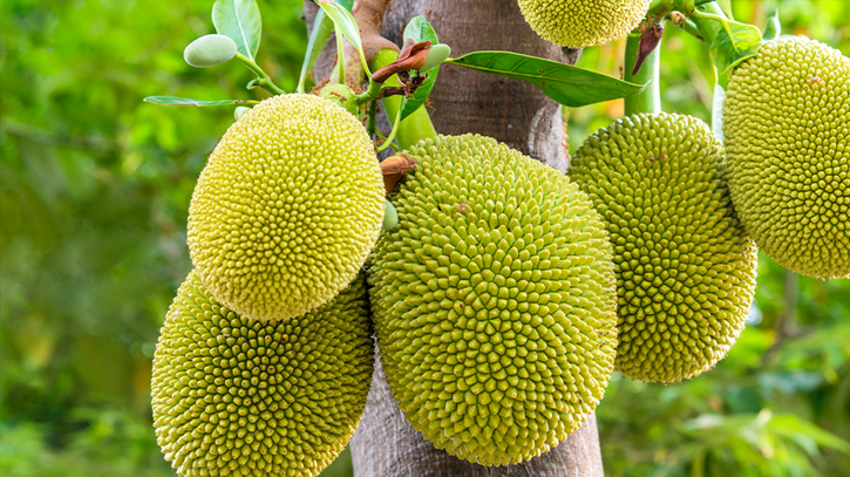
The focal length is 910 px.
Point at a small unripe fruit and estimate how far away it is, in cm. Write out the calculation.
Location: (210, 50)
Endpoints: (183, 56), (235, 46)
Span in pixels = √((235 − 183)² + (56 − 46)²) = 53 px
Actual span ≈ 5.0 cm
Distance = focal length × actual span / span in pixels = 910 × 5.0 / 53 = 85.8 cm
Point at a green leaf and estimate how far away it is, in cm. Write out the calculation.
Location: (551, 77)
Endpoints: (446, 61), (643, 89)
Span in pixels = √((643 − 446)² + (89 − 61)²) = 199 px
Actual span ≈ 21.1 cm
Distance = focal length × actual span / span in pixels = 910 × 21.1 / 199 = 96.5 cm
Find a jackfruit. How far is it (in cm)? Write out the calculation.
Location: (493, 301)
Endpoints: (471, 135), (511, 461)
Span in pixels = √((511 − 471)² + (461 − 135)²) = 328 px
Actual span ≈ 30.6 cm
Distance = focal length × actual span / span in pixels = 910 × 30.6 / 328 = 84.9 cm
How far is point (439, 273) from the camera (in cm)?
84.7
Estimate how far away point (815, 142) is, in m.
0.930
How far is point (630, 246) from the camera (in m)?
0.953
